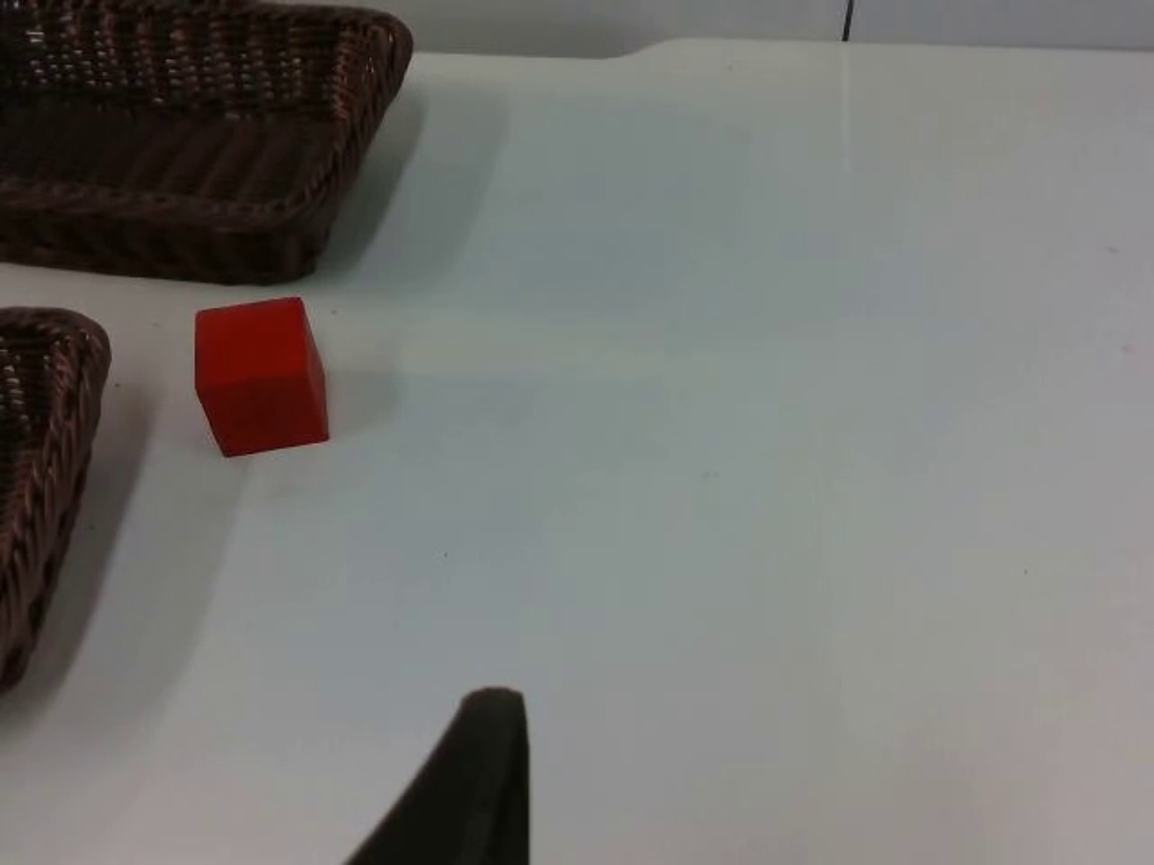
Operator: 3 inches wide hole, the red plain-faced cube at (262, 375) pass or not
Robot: yes
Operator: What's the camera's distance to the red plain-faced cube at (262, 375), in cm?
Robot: 46.9 centimetres.
